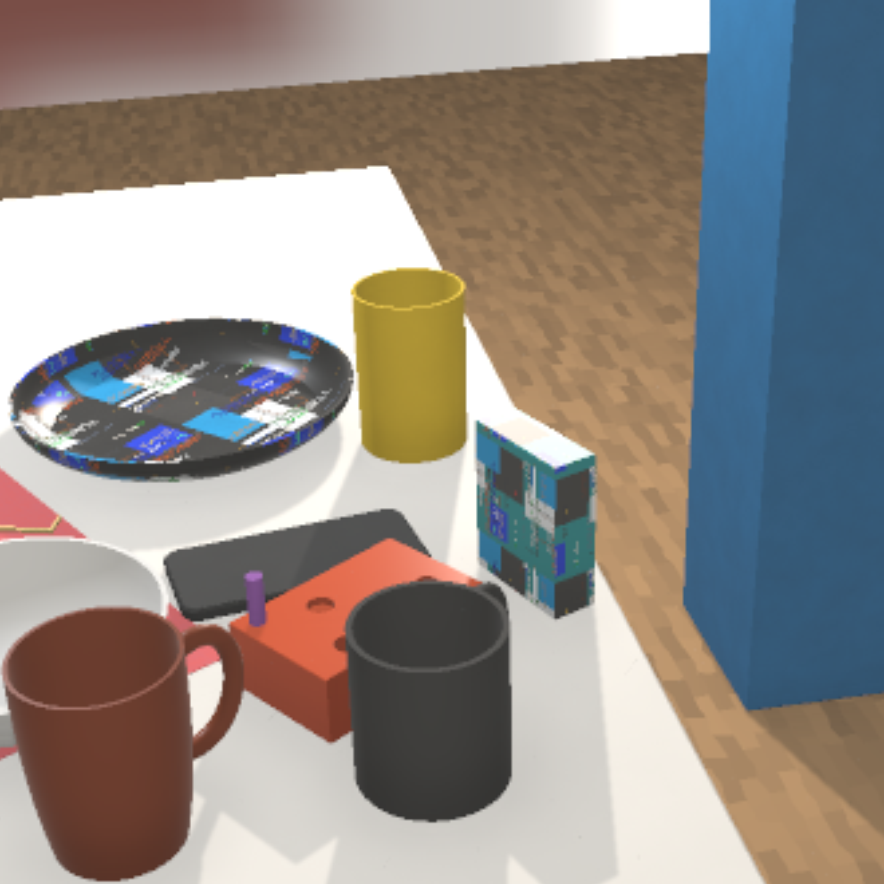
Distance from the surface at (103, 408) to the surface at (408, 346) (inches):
9.7
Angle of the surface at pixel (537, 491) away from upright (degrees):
0
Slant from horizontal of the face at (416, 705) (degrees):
90
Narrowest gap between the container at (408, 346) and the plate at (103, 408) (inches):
0.4
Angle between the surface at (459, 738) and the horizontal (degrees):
90
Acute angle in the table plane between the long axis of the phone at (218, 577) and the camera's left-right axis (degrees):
20
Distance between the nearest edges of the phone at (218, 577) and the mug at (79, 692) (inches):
4.9
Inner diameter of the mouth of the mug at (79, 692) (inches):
2.8
